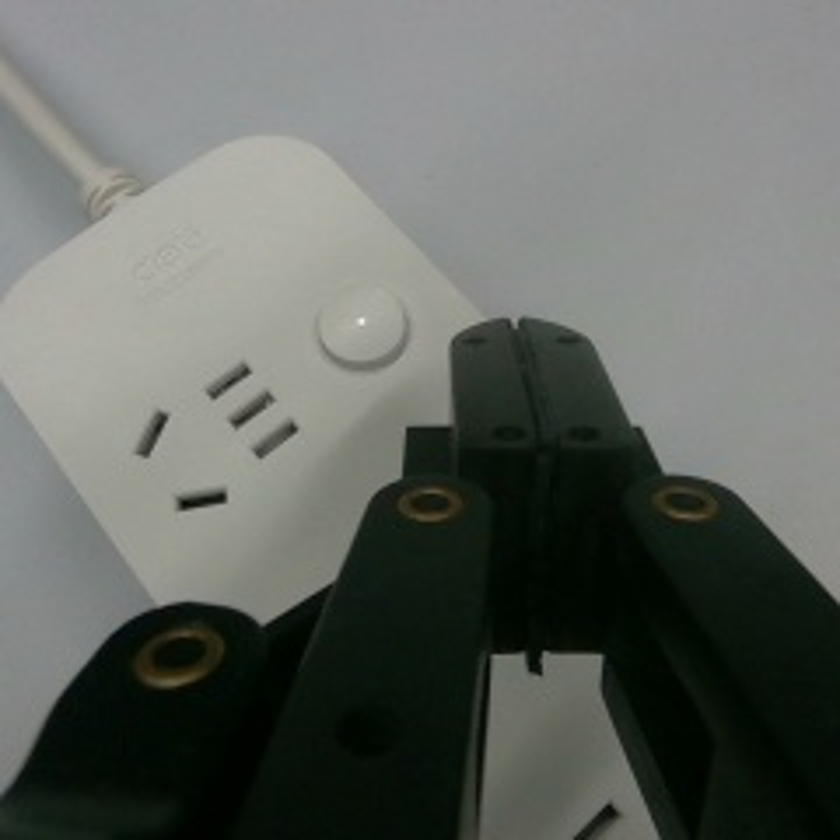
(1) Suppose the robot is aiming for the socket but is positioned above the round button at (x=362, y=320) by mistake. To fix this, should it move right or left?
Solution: Left
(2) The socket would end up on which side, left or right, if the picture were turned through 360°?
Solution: Left
